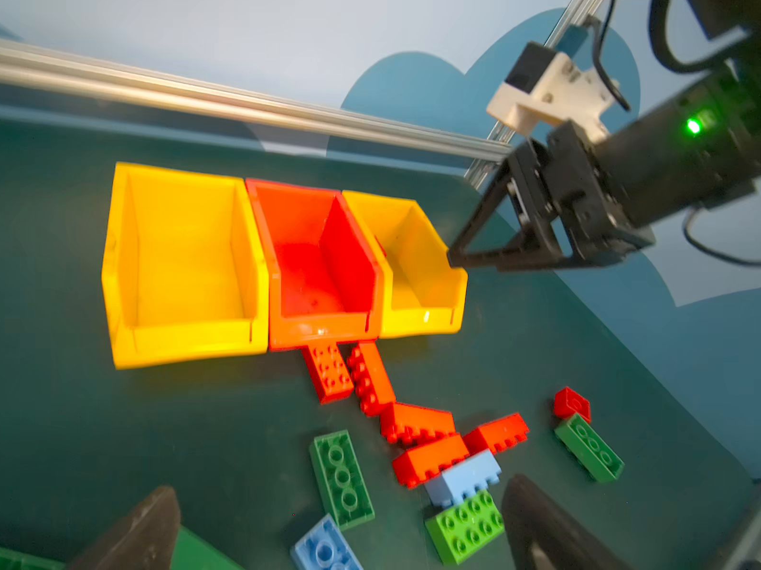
Suppose a calibration error shifted a marker from the blue brick at pixel column 466, row 477 to the green brick at pixel column 339, row 477. In which direction is the shift, right or left? Format: JSON
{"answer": "left"}
In image coordinates where x increases rightward, what sign, negative or positive, does the horizontal displacement from the blue brick at pixel column 466, row 477 to the green brick at pixel column 339, row 477 have? Format: JSON
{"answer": "negative"}
Which way would a fan aimed from the green lego at pixel column 600, row 461 at the red lego at pixel column 368, row 370 push the air, left or right as seen by the camera? Format: JSON
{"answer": "left"}
Scrolling through this picture from its lower end, which of the red lego at pixel column 368, row 370 or the blue brick at pixel column 466, row 477 do you come across first? Format: JSON
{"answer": "the blue brick"}
